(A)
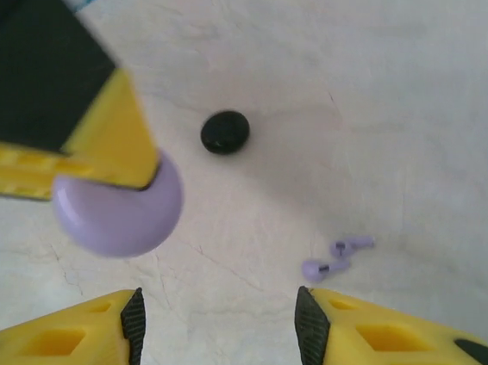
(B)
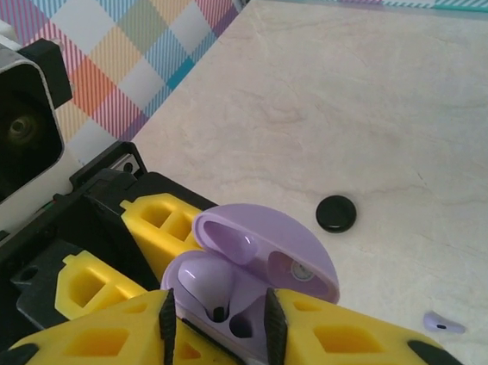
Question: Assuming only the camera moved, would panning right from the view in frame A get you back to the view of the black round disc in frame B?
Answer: No

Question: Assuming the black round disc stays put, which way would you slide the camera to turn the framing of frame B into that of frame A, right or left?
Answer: Right

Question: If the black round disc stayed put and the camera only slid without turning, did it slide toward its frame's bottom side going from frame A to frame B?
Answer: No

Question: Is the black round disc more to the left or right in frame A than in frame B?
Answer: Left

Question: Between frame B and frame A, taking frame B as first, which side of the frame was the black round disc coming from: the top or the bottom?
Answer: The bottom

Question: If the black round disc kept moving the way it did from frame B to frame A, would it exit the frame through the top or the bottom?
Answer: The top

